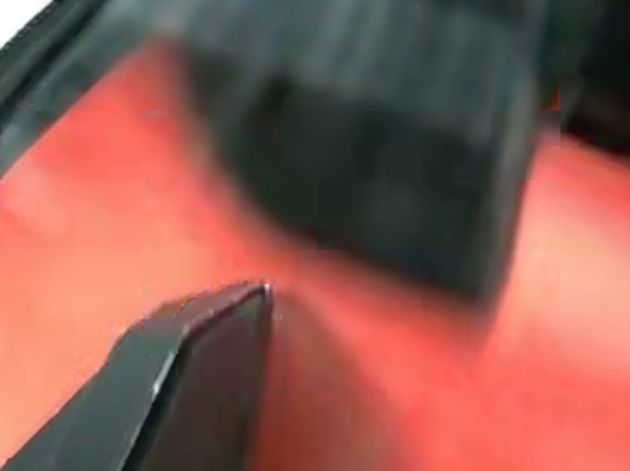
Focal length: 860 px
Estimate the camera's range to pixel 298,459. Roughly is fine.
10 cm.
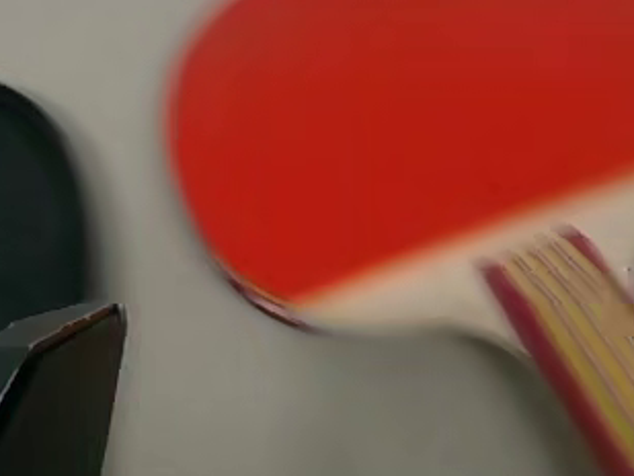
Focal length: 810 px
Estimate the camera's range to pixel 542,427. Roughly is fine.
18 cm.
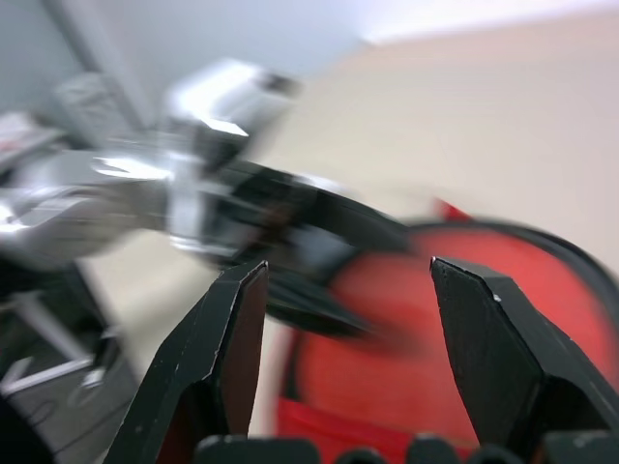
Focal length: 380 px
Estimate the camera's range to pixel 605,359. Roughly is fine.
16 cm.
